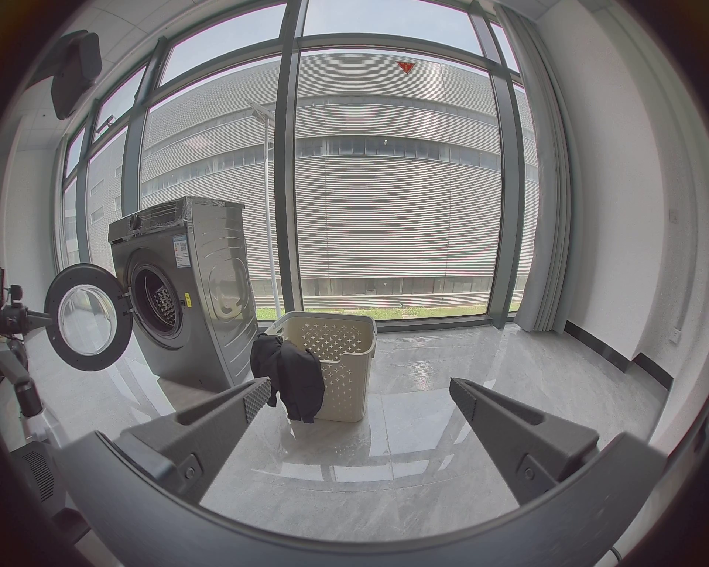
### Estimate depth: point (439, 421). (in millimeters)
605 millimeters

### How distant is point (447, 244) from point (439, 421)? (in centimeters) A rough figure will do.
103 centimeters

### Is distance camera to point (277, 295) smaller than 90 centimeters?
no

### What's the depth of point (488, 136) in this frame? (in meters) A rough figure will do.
0.96 meters

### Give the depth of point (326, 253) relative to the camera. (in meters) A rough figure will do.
1.18 meters

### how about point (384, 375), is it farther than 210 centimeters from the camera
no

